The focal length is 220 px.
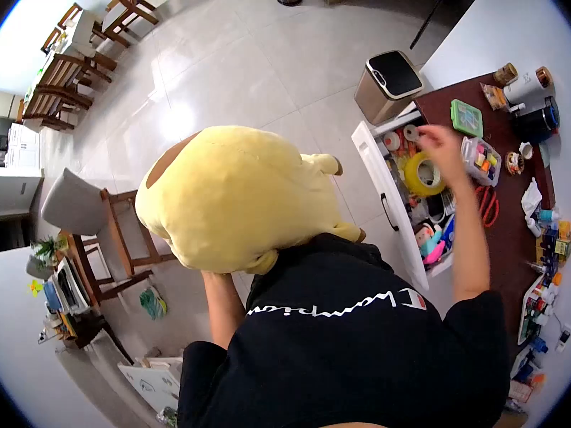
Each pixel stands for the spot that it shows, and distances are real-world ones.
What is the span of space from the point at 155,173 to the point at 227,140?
149 millimetres

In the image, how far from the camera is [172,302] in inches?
61.59

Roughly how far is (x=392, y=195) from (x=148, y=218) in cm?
55.0

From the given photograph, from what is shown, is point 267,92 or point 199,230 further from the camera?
point 267,92

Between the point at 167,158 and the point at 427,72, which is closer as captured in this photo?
the point at 167,158

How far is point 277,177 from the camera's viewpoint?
0.375m

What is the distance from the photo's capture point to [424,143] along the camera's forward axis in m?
0.322

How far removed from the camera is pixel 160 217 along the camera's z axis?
31.6 cm

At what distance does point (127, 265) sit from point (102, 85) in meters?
2.076

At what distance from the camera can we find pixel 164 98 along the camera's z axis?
141.5 centimetres

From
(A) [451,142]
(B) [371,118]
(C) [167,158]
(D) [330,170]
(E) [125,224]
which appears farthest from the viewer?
(B) [371,118]

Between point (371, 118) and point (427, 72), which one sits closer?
point (427, 72)

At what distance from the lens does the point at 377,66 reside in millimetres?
771

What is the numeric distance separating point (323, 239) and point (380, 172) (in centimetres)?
22.5

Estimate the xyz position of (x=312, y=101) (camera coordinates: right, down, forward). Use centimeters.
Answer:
(16.6, -69.1, 121.6)

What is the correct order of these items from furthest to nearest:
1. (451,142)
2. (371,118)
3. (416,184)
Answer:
(371,118) > (416,184) > (451,142)

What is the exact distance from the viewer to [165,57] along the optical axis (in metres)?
1.392

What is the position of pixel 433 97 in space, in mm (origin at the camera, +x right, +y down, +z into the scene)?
(402, -309, 430)

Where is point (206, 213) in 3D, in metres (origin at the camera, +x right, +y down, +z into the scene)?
(-0.116, 0.000, 0.308)

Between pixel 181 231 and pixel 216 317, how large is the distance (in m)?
0.174

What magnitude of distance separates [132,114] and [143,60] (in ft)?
2.115

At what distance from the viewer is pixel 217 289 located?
1.225ft

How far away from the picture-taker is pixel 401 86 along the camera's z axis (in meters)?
0.784
